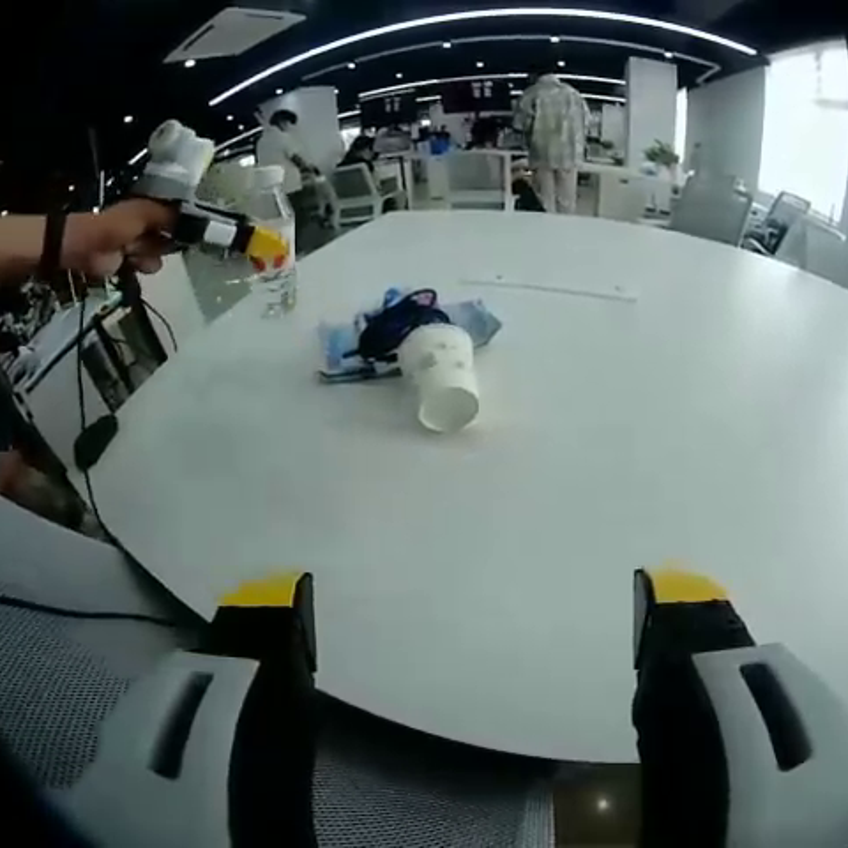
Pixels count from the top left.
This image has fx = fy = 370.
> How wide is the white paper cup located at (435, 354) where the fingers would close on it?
2.1 in
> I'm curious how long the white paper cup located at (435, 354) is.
3.8 in
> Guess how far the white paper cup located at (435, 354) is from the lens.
12.4 in
